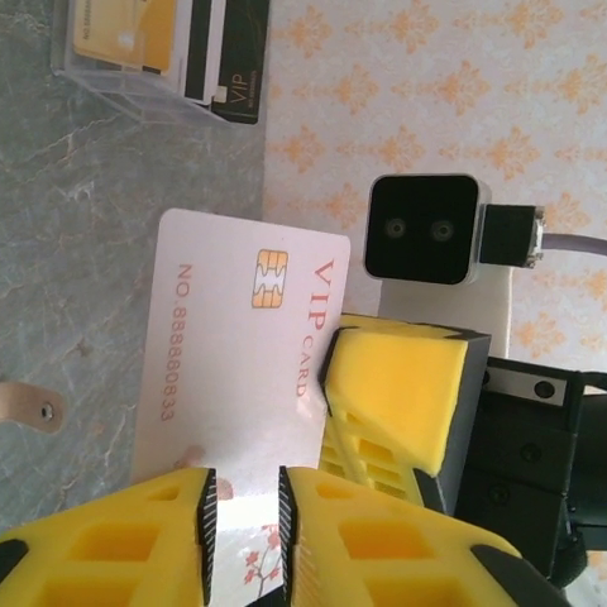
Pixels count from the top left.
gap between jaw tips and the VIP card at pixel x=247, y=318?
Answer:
1.3 inches
